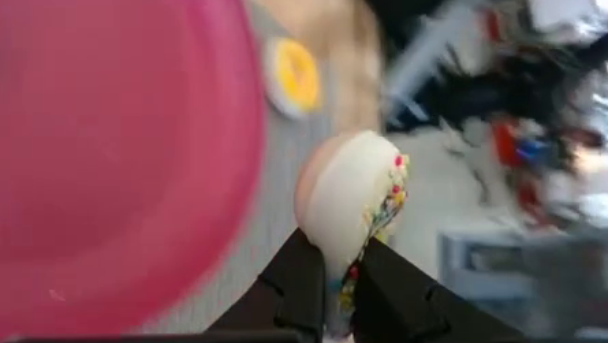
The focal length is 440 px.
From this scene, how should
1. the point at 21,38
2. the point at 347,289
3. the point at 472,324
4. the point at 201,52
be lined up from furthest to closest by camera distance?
the point at 201,52 > the point at 21,38 > the point at 347,289 > the point at 472,324

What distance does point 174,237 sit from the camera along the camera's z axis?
166 mm

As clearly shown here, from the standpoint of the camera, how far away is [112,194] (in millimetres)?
154

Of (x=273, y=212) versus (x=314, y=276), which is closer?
(x=314, y=276)

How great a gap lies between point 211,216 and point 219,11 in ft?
0.338

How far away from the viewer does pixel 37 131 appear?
0.139 m

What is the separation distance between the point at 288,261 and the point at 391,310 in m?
0.023

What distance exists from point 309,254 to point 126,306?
3.12 inches

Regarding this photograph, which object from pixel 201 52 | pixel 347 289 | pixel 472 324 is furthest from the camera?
pixel 201 52

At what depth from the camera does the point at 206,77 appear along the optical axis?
20.5 cm

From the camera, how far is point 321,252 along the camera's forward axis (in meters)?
0.089

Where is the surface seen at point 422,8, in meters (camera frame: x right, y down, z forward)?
(0.116, -0.159, 0.433)

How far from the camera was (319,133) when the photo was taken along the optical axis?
0.293 m

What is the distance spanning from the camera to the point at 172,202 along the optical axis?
17.3cm

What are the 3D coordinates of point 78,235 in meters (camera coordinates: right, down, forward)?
(-0.072, 0.020, 0.140)

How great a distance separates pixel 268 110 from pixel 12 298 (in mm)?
161

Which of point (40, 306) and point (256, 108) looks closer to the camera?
point (40, 306)

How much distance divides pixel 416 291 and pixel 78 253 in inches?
4.36

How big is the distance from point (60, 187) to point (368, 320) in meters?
0.110

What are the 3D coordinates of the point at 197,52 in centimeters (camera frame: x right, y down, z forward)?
(-4.9, -5.5, 20.4)

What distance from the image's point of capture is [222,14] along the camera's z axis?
8.54 inches

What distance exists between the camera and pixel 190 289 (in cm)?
15.4

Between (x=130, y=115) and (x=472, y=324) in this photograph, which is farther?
(x=130, y=115)
